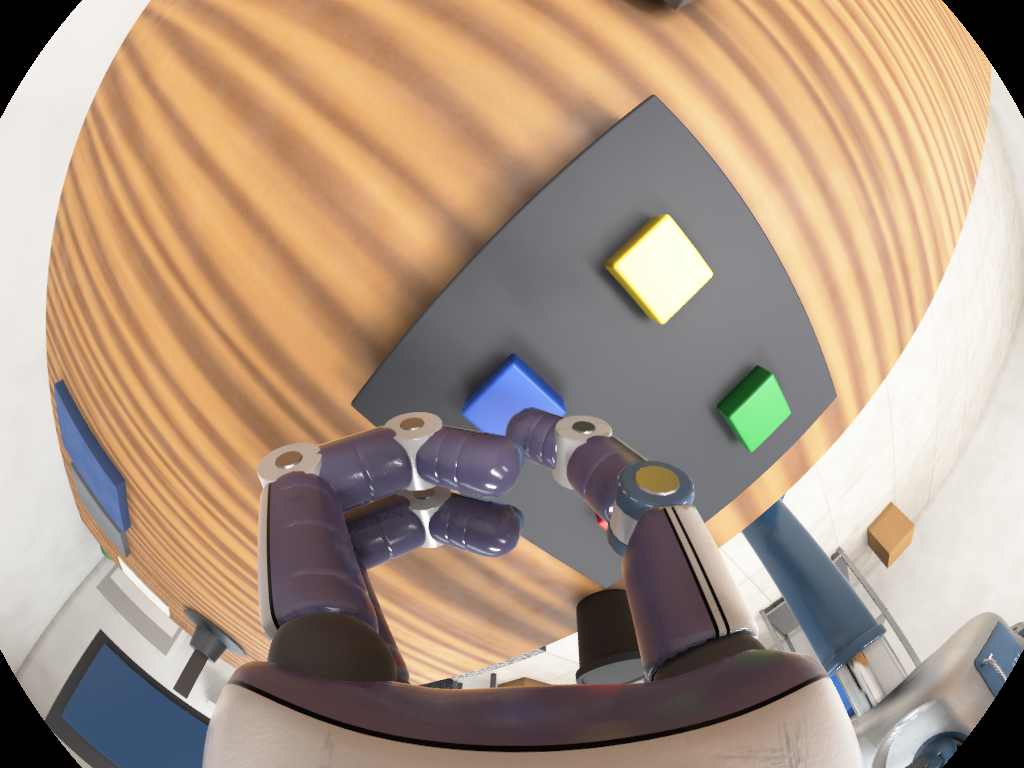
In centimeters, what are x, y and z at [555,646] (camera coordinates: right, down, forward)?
(25.5, 153.9, 162.4)

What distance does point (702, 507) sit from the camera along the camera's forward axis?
21.2cm

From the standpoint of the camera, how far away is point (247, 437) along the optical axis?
0.816 ft

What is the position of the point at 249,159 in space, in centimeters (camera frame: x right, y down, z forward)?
(-19.2, -16.5, 16.5)

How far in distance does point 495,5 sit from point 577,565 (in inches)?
15.76

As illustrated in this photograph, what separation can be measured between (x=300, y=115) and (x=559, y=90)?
17.4cm

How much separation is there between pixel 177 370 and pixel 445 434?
0.340 meters

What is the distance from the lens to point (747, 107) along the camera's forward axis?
0.482 feet

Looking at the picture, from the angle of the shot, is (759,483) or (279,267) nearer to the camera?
(279,267)

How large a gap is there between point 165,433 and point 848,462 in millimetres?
2332

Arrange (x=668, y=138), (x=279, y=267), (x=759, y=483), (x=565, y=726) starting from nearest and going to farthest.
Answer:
1. (x=565, y=726)
2. (x=668, y=138)
3. (x=279, y=267)
4. (x=759, y=483)

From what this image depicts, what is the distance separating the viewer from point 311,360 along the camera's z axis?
221mm

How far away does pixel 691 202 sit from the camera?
0.468ft

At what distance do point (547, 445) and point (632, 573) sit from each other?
54mm

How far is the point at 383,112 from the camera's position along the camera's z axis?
0.161 metres

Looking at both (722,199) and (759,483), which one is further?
(759,483)

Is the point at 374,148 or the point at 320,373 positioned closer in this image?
the point at 374,148

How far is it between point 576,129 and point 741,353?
0.537 feet

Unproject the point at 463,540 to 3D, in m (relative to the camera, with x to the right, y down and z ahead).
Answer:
(-0.013, 0.043, 0.089)

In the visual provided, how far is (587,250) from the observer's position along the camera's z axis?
0.155 meters

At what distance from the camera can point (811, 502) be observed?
1.235m

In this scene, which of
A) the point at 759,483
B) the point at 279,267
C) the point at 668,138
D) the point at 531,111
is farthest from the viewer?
the point at 759,483

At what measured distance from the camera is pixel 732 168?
6.56 inches
